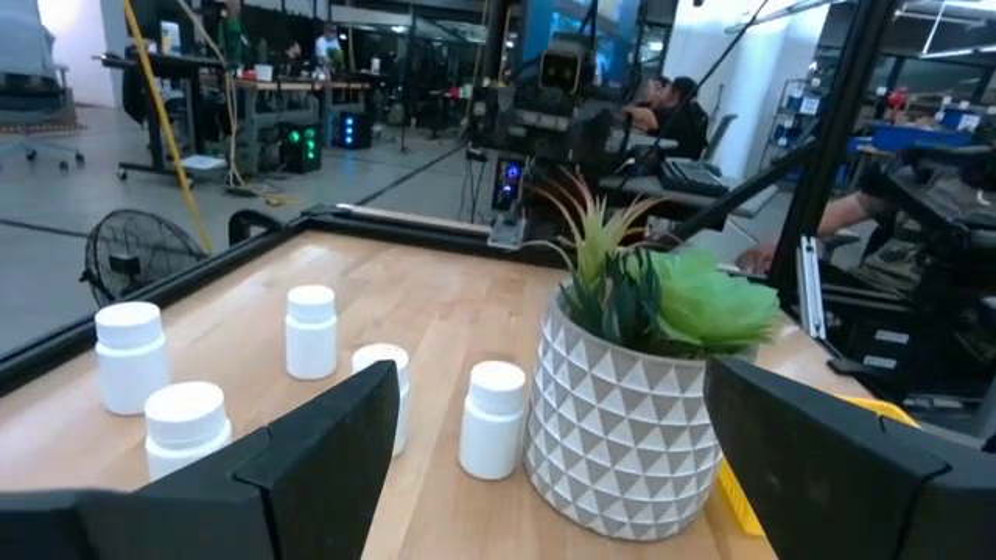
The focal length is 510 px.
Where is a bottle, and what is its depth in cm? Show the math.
Pixel: (133, 360)
Edges: (126, 302), (138, 412)
Apparent size = sqrt((138 - 126)**2 + (412 - 302)**2) = 111 px
Actual size ~ 7.7 cm
Depth = focal length * actual size / apparent size = 510 * 7.7 / 111 = 35.4 cm
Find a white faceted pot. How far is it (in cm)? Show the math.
Pixel: (624, 456)
Edges: (533, 395), (715, 475)
Apparent size = sqrt((715 - 533)**2 + (475 - 395)**2) = 199 px
Actual size ~ 11.8 cm
Depth = focal length * actual size / apparent size = 510 * 11.8 / 199 = 30.2 cm
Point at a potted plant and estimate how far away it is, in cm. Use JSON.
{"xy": [651, 311], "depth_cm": 26.5}
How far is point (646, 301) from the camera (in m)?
0.267
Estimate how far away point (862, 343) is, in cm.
75.2
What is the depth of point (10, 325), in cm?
191.0
